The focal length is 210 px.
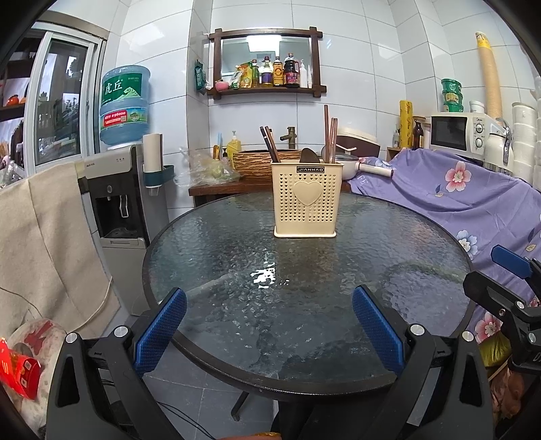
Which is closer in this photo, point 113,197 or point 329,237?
point 329,237

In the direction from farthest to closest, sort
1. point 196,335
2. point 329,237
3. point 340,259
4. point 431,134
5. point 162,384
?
point 431,134
point 162,384
point 329,237
point 340,259
point 196,335

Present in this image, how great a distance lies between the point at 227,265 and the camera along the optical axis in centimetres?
35.1

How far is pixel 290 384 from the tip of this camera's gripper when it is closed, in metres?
0.11

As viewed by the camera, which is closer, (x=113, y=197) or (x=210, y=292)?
(x=210, y=292)

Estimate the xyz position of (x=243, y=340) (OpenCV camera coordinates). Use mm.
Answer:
(-30, 126, 207)

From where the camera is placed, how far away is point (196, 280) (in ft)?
1.02

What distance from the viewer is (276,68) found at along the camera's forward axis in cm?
102.2

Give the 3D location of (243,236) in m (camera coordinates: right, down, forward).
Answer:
(-0.059, 0.019, 0.454)

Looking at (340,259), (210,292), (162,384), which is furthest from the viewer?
(162,384)

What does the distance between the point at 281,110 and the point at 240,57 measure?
500 mm

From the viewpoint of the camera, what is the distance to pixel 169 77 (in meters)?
0.76

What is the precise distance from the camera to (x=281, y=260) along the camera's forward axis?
364 mm

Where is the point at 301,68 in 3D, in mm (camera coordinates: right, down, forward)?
(195, -1011, 1022)

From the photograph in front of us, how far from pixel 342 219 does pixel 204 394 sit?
87.9 cm

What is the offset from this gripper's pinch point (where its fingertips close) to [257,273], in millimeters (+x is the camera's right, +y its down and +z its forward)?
(-21, 39, 198)

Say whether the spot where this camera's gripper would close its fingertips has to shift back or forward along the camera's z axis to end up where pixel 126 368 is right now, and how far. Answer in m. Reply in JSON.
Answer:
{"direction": "back", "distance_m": 0.084}

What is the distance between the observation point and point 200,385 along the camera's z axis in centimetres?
68.0

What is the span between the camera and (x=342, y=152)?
1026mm

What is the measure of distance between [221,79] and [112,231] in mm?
1141

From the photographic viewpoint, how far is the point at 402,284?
27.4 cm

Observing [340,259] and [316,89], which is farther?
[316,89]

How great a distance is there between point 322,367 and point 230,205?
1.876 ft

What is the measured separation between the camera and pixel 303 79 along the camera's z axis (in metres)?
1.05

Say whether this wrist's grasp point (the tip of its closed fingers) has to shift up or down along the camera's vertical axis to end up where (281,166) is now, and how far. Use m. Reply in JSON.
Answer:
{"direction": "up", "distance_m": 0.149}

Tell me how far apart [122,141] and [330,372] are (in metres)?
1.06

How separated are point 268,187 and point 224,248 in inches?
23.54
